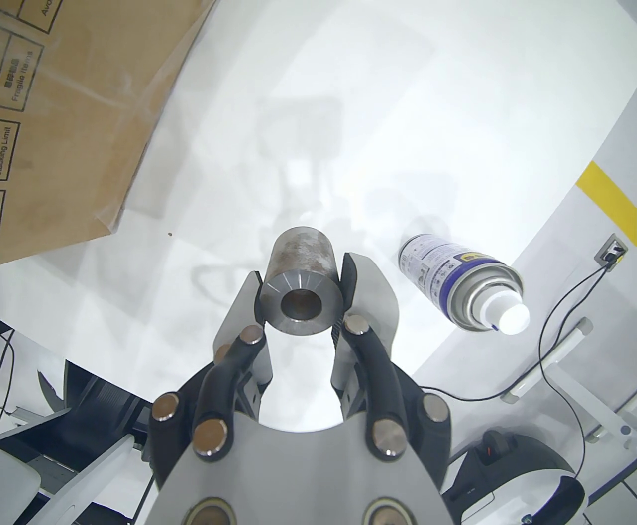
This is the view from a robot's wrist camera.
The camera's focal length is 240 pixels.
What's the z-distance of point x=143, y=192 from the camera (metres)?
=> 0.221 metres
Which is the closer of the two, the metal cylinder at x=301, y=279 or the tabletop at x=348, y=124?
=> the metal cylinder
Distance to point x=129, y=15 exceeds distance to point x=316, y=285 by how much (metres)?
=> 0.027 metres
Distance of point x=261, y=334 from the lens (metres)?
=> 0.087 metres
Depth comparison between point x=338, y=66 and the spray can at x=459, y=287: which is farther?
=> point x=338, y=66
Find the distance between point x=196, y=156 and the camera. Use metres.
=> 0.208 metres
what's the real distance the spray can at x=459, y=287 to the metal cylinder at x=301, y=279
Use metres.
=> 0.101 metres
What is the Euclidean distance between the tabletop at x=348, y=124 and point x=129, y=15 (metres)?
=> 0.157 metres
